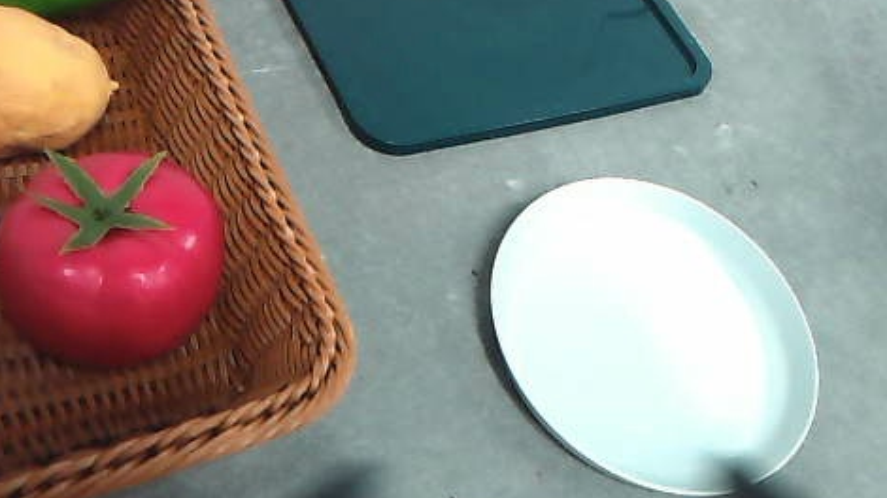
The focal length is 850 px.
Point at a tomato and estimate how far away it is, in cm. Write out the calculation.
Pixel: (102, 287)
Endpoints: (108, 153), (108, 365)
Span in pixels = 365 - 153 = 212 px
Actual span ≈ 7.9 cm
Distance = focal length · actual span / span in pixels = 850 · 7.9 / 212 = 31.7 cm
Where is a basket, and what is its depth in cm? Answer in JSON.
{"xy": [34, 434], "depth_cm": 32.6}
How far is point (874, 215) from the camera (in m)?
0.593
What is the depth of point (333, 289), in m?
0.342
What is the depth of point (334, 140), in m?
0.463
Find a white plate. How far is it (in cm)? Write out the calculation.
Pixel: (655, 340)
Endpoints: (525, 210), (780, 465)
Span in pixels = √((780 - 525)² + (465 - 210)²) = 361 px
Actual span ≈ 18.8 cm
Distance = focal length · actual span / span in pixels = 850 · 18.8 / 361 = 44.3 cm
